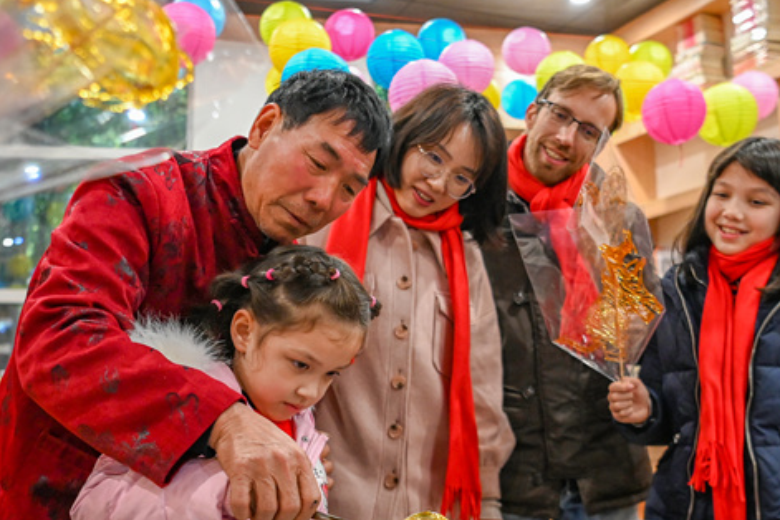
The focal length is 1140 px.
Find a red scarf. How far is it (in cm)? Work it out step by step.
Location: (461, 373)
Opposite edges: (375, 181), (477, 519)
Apparent size = sqrt((477 - 375)^2 + (519 - 181)^2) = 353 px
True size ≈ 63.4 cm
Depth = focal length * true size / apparent size = 1140 * 63.4 / 353 = 204.7 cm
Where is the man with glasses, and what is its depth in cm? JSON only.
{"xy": [544, 373], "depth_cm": 232.6}
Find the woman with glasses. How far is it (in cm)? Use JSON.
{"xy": [423, 338], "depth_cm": 204.7}
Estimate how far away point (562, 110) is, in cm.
241.5
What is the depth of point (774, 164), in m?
2.264
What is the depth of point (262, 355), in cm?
161.6
